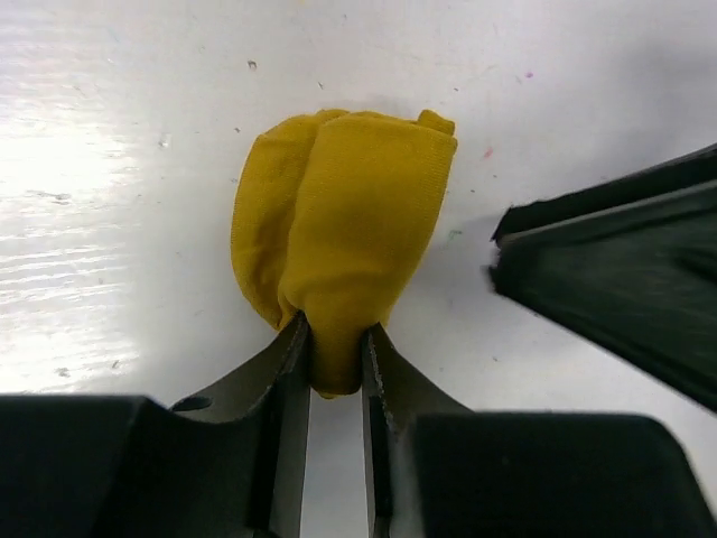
> How far should the end effector advance along its axis to be level with the yellow sock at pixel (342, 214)?
1.4 cm
